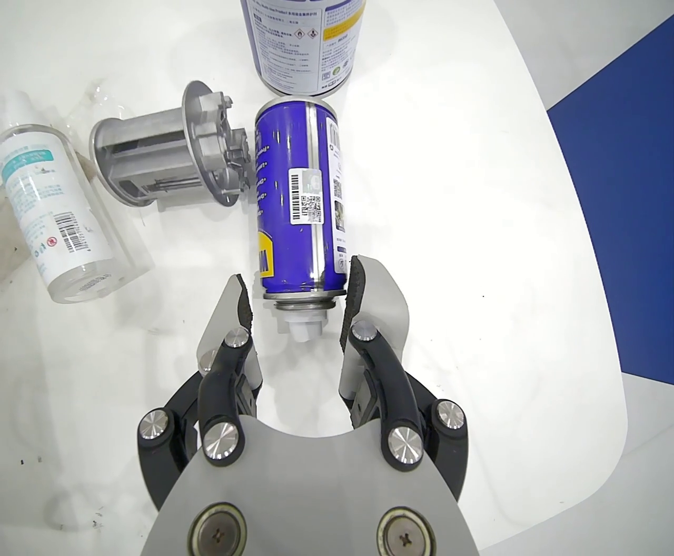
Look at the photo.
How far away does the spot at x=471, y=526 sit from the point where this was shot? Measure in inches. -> 5.9 inches or so.
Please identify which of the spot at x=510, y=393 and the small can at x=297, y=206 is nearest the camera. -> It's the small can at x=297, y=206.
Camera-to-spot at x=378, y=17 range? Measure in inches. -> 6.5 inches, roughly.
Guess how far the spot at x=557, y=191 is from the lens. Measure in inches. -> About 6.3 inches from the camera.
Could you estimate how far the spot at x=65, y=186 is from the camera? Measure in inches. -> About 5.2 inches from the camera.
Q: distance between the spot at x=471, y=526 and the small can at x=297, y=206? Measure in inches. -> 8.9 inches
